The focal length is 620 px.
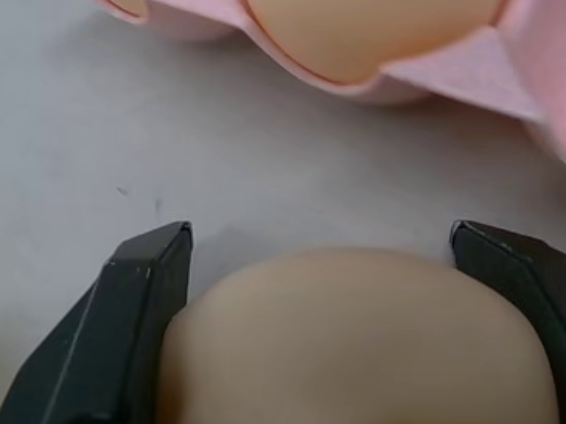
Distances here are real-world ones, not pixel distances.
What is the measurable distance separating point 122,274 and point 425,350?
4.0 cm

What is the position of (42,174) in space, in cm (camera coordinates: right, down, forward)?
(-4.9, -0.8, 12.2)

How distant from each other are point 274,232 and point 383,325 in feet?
0.133

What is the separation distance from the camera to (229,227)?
11.0cm

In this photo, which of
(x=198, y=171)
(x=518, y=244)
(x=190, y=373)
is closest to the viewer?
(x=190, y=373)

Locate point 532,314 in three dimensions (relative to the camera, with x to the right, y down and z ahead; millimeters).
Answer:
(32, 13, 78)

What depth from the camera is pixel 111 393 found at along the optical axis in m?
0.061

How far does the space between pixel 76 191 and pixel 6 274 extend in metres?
0.020

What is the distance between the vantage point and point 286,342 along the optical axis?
0.227 ft

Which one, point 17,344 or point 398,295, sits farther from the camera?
point 17,344

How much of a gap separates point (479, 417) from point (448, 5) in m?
0.053

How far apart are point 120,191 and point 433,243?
5.9 centimetres

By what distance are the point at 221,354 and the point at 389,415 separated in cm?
2.0

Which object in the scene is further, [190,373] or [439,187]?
[439,187]

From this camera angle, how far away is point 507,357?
0.228 ft

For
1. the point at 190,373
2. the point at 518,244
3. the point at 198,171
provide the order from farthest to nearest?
the point at 198,171
the point at 518,244
the point at 190,373

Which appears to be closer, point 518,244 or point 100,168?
point 518,244

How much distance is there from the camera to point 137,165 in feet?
0.393

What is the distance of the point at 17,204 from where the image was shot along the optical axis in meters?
0.119

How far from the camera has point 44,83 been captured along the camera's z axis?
0.440 feet

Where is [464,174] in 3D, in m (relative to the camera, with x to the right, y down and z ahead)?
(0.031, -0.006, 0.106)

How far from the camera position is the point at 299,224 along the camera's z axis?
107 millimetres

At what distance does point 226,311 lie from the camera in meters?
0.074
